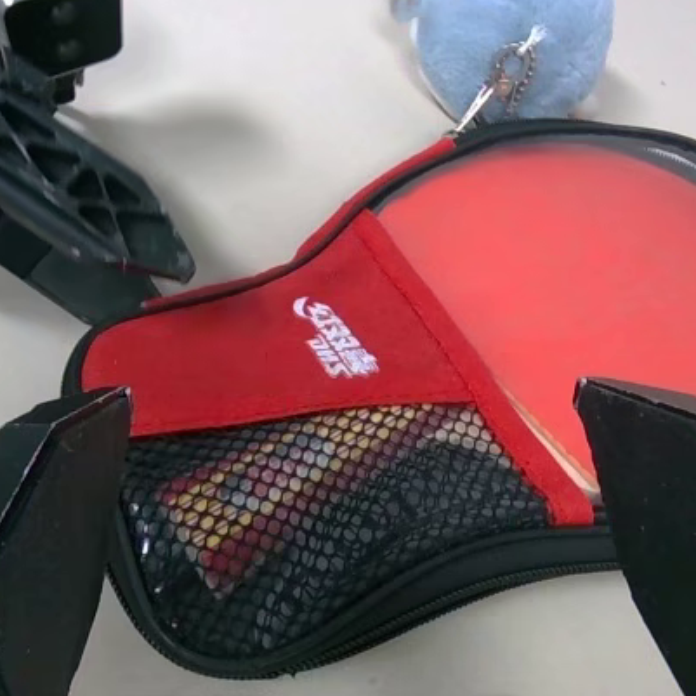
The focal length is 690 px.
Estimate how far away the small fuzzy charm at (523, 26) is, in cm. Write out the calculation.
Physical span ≈ 7.6 cm
Opposite edges: (413, 31), (612, 23)
Apparent span = sqrt((612 - 413)^2 + (31 - 23)^2) = 199 px
Depth = focal length * physical span / apparent span = 690 * 7.6 / 199 = 26.4 cm
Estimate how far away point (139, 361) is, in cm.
18.6
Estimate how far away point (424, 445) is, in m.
0.18
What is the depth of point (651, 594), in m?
0.08
